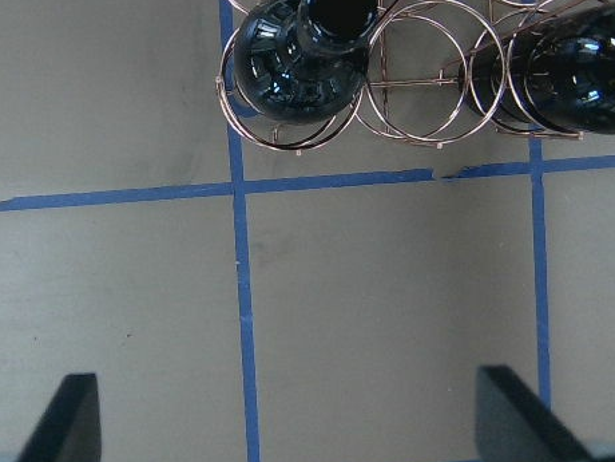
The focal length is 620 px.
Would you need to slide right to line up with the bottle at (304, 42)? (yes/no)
yes

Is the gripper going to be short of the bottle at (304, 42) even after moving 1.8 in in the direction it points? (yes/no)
yes

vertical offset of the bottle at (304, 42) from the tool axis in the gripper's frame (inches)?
Looks like 3.8 in up.

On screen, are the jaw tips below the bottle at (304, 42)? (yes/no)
Yes.

